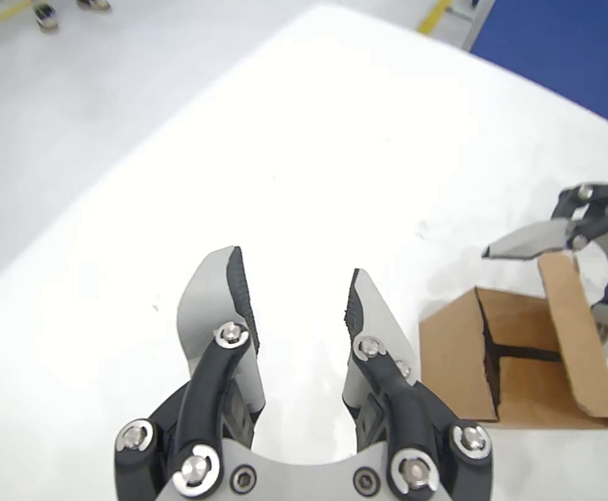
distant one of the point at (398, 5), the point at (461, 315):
The point at (398, 5).
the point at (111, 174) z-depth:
11.9 in.
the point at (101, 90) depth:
55.5 in.
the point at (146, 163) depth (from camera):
12.4 in.
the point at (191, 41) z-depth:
66.9 in.
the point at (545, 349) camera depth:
6.8 in.
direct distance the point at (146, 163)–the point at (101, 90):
60.1 in.
